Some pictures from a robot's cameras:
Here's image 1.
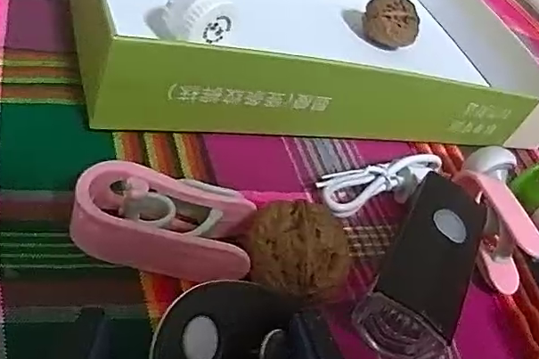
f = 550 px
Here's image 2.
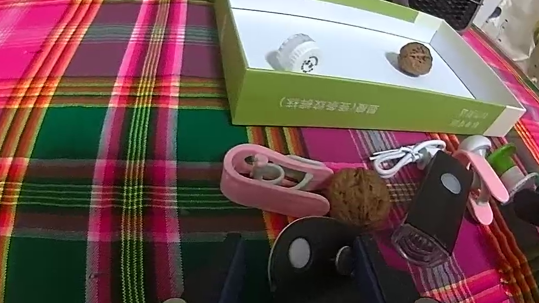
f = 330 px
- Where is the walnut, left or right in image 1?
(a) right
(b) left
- a
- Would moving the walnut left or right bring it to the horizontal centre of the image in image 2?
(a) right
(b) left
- b
